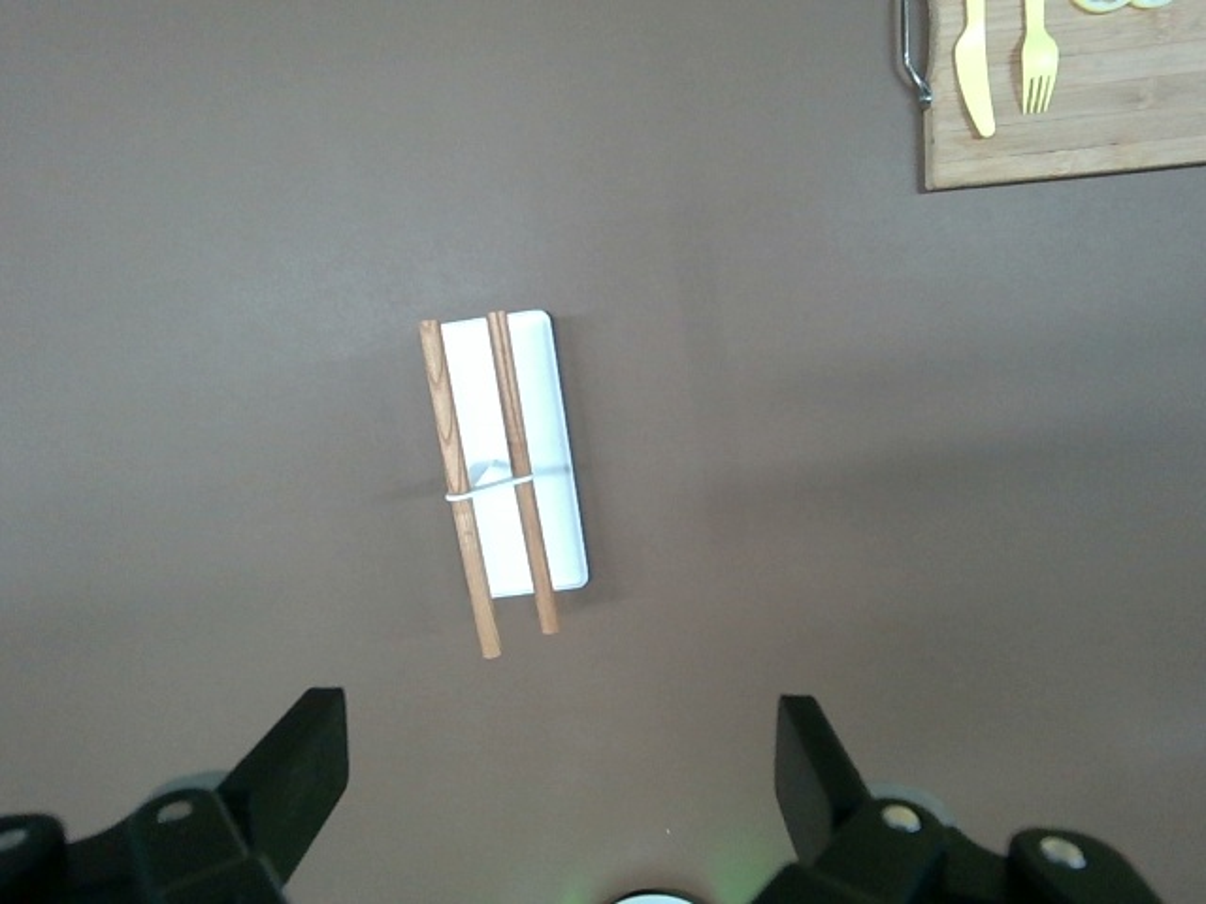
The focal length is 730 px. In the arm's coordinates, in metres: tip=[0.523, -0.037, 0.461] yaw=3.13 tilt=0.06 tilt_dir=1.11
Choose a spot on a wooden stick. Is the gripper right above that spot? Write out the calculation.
Wooden stick: pixel (428, 330)
Spot straight below the gripper: (612, 452)
Offset right in the image ≈ -0.116 m
Offset up in the image ≈ 0.102 m
Image right, in the arm's axes = (cos(yaw), sin(yaw)) = (cos(3.13), sin(3.13)) = (-1.000, 0.012)
Image up, in the arm's axes = (-sin(yaw), cos(yaw)) = (-0.012, -1.000)
Move = offset right × image right + offset up × image up = -0.116 × (-1.000, 0.012) + 0.102 × (-0.012, -1.000) = (0.115, -0.103) m
New position = tip + move = (0.523, -0.037) + (0.115, -0.103) = (0.638, -0.140) m
Distance to move = √(0.115² + (-0.103)²) = 0.154 m
Lined up (within 0.02 m)? 0.154 ≥ 0.02, so no
